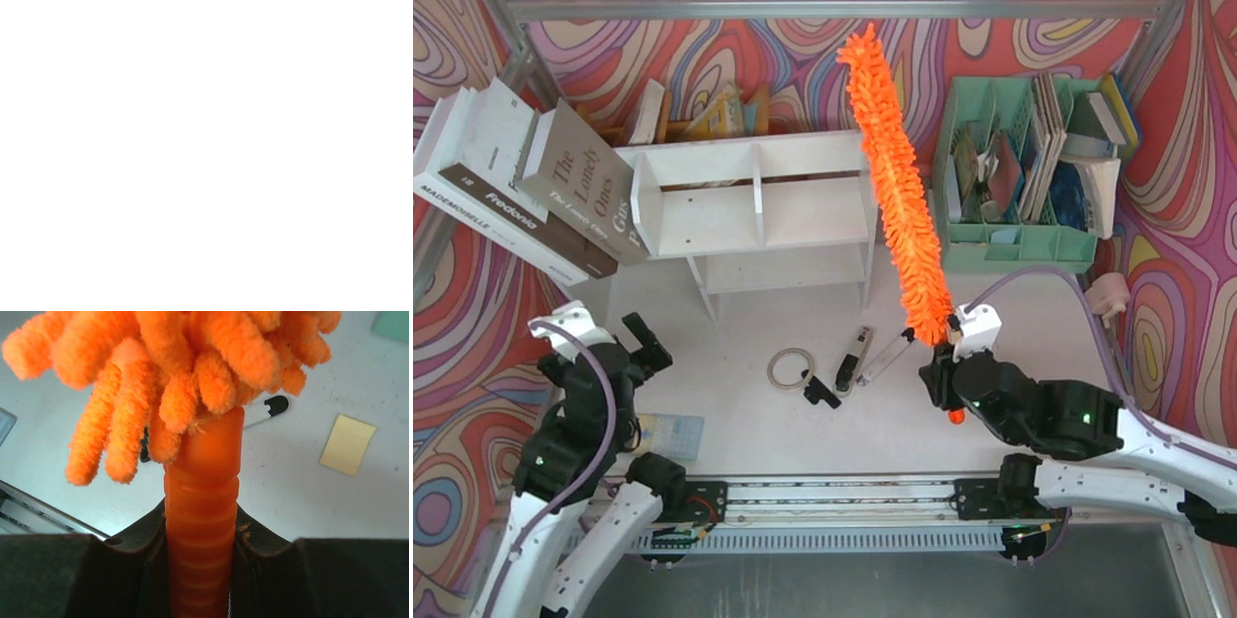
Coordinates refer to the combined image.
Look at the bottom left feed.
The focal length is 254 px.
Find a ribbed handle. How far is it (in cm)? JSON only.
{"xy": [203, 504], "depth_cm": 7.9}
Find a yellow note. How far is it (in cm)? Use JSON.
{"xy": [346, 445], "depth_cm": 36.0}
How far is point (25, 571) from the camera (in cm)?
3.3
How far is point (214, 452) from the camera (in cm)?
7.3
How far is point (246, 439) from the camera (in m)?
0.384
